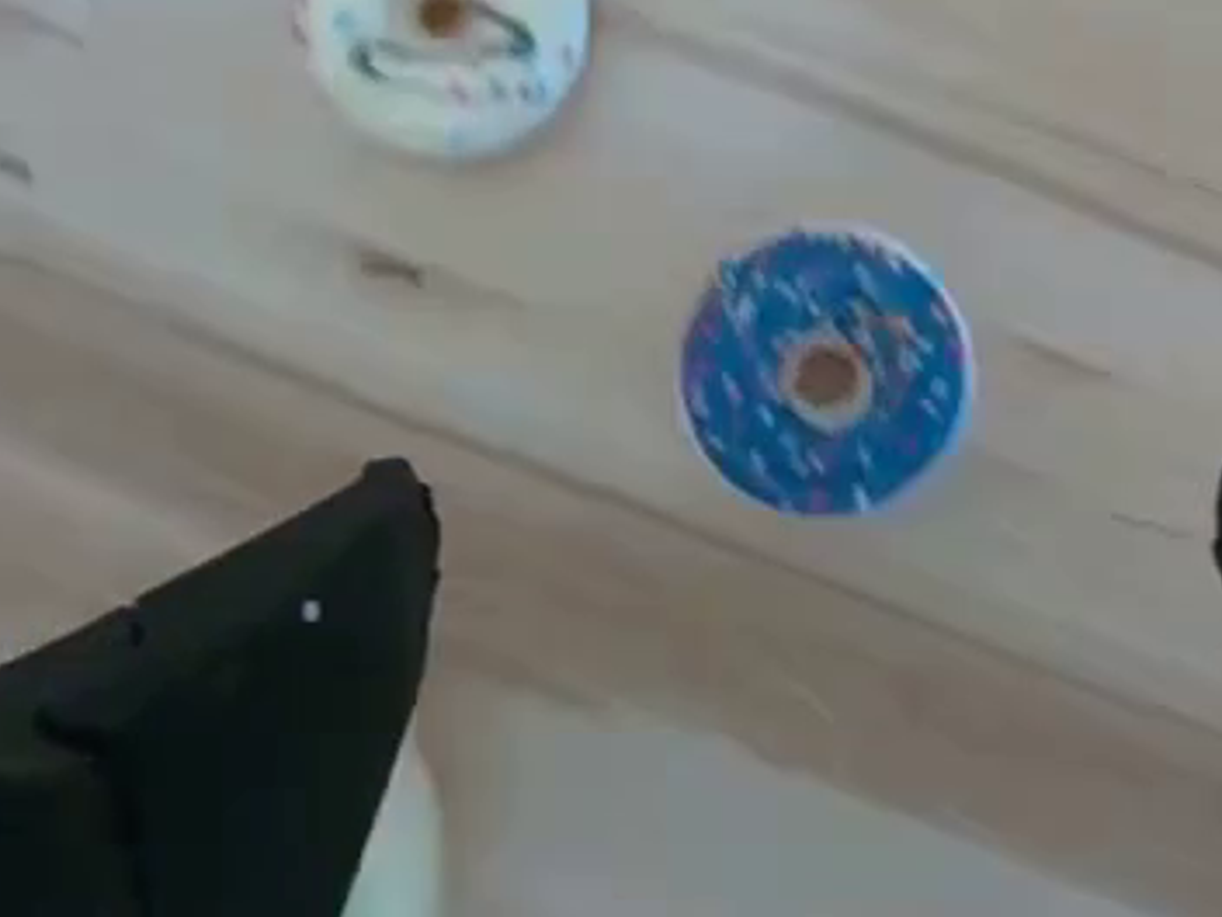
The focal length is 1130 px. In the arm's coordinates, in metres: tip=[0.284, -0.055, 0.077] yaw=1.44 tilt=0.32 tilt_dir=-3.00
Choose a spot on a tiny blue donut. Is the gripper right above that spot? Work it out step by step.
Tiny blue donut: pixel (824, 376)
Going straight down, the gripper lands at: (830, 397)
Gap right in the image: about -0.001 m
Gap up in the image: about 0.003 m
Image right, in the arm's axes = (cos(yaw), sin(yaw)) = (cos(1.44), sin(1.44)) = (0.130, 0.991)
Image up, in the arm's axes = (-sin(yaw), cos(yaw)) = (-0.991, 0.130)
Move = gap right * image right + gap up * image up = -0.001 * (0.130, 0.991) + 0.003 * (-0.991, 0.130) = (-0.003, -0.001) m
New position = tip + move = (0.284, -0.055) + (-0.003, -0.001) = (0.281, -0.056) m
Distance to move = sqrt((-0.003)^2 + (-0.001)^2) = 0.003 m
Lined up (within 0.02 m)? 0.003 < 0.02, so yes
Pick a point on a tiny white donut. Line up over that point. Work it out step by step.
Tiny white donut: pixel (449, 12)
Going straight down, the gripper lands at: (830, 397)
Gap right in the image: about -0.063 m
Gap up in the image: about 0.062 m
Image right, in the arm's axes = (cos(yaw), sin(yaw)) = (cos(1.44), sin(1.44)) = (0.130, 0.991)
Image up, in the arm's axes = (-sin(yaw), cos(yaw)) = (-0.991, 0.130)
Move = gap right * image right + gap up * image up = -0.063 * (0.130, 0.991) + 0.062 * (-0.991, 0.130) = (-0.070, -0.054) m
New position = tip + move = (0.284, -0.055) + (-0.070, -0.054) = (0.214, -0.109) m
Distance to move = sqrt((-0.070)^2 + (-0.054)^2) = 0.088 m
Already lined up (within 0.02 m)? 0.088 >= 0.02, so no
